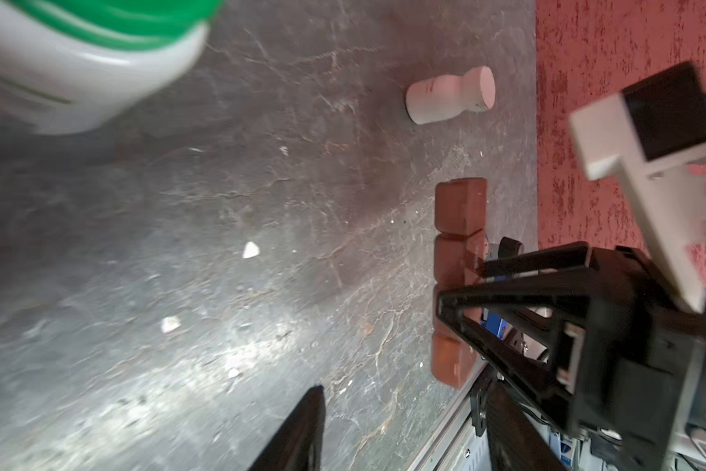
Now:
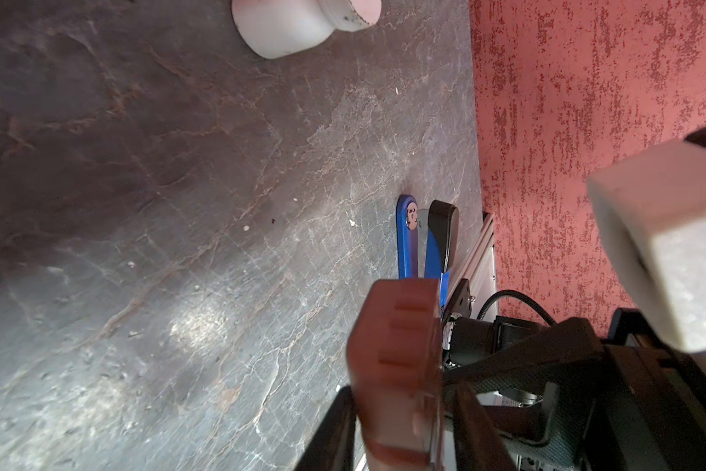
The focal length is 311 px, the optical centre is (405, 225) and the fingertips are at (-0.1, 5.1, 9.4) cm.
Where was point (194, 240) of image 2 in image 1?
[370, 219]
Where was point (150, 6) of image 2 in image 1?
[376, 93]
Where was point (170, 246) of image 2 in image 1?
[361, 219]
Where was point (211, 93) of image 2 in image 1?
[390, 139]
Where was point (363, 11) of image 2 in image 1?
[487, 101]
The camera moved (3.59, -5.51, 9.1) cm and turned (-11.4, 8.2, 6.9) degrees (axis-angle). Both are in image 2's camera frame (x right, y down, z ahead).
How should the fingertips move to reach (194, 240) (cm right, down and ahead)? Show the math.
In image 1: (370, 219)
Lens distortion: small
Corrected for the turn = (370, 219) rotated by (11.4, -8.2, -6.9) degrees = (318, 162)
Disparity in x = 318 - 194 = 124 px
Pixels from centre = 318 - 405 = -87 px
Depth = (focal length × move right - pixels from centre × move ahead) / disparity = (311 × 3.59 - (-87) × 9.1) / 124 = (1116.49 - (-791.7)) / 124 = 1908.19 / 124 = 15.4 cm
Right of the camera = (x - centre x) × depth / focal length = (194 - 405) × 15.4 / 311 = -10.4 cm
Down from the camera = (y - centre y) × depth / focal length = (240 - 225) × 15.4 / 311 = 0.7 cm
Offset = (right, down, depth) - fingertips = (-10.4, 0.7, 15.4) - (-0.1, 5.1, 9.4) = (-10.3, -4.4, 6.0) cm
Would closing now pinch that exact spot? no
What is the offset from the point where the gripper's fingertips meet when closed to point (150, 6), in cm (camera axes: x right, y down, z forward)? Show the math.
In image 1: (376, 93)
Lens distortion: small
Corrected for the turn = (376, 93) rotated by (11.4, -8.2, -6.9) degrees = (302, 15)
Disparity in x = 302 - 150 = 152 px
Pixels from centre = 302 - 405 = -103 px
Depth = (focal length × move right - pixels from centre × move ahead) / disparity = (311 × 3.59 - (-103) × 9.1) / 152 = (1116.49 - (-937.3)) / 152 = 2053.79 / 152 = 13.5 cm
Right of the camera ≈ -11.1 cm
Down from the camera ≈ -8.9 cm
Offset = (right, down, depth) - fingertips = (-11.1, -8.9, 13.5) - (-0.1, 5.1, 9.4) = (-11.0, -14.0, 4.1) cm
Would closing now pinch that exact spot? no
